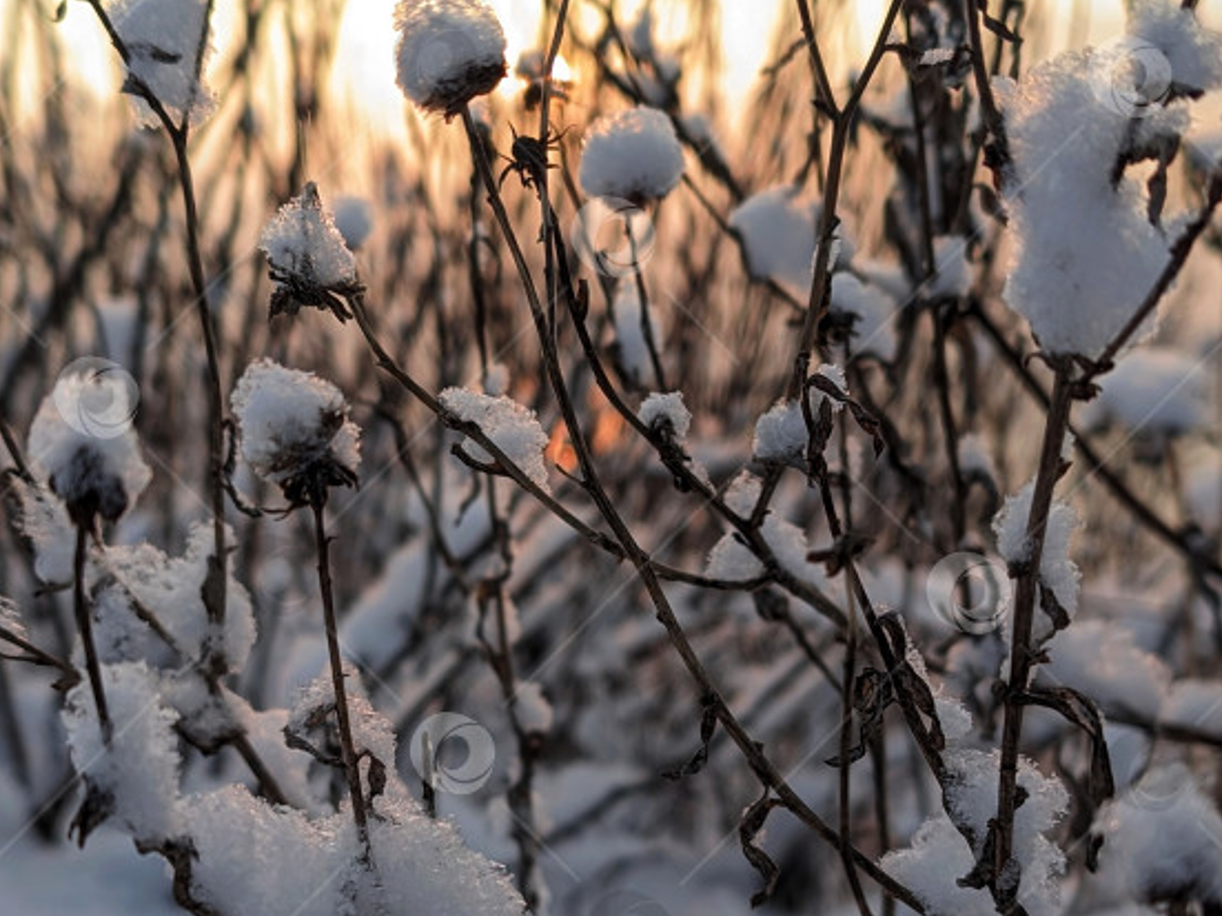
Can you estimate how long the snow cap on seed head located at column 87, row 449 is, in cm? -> 2.5 centimeters
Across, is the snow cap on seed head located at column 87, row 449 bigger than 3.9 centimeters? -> no
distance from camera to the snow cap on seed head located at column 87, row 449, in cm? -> 27.8 centimeters
